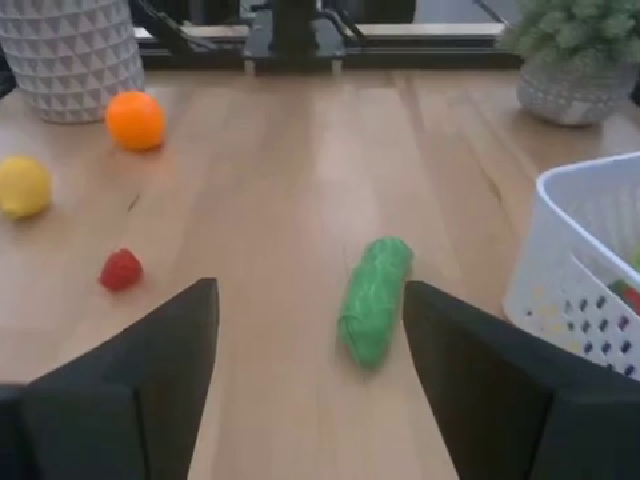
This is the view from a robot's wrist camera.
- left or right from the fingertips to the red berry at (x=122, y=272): left
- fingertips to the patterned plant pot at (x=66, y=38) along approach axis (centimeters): 34.4
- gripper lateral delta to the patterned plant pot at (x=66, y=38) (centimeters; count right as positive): -20.2
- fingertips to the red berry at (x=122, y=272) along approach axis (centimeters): 15.0
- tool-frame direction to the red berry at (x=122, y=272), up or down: down
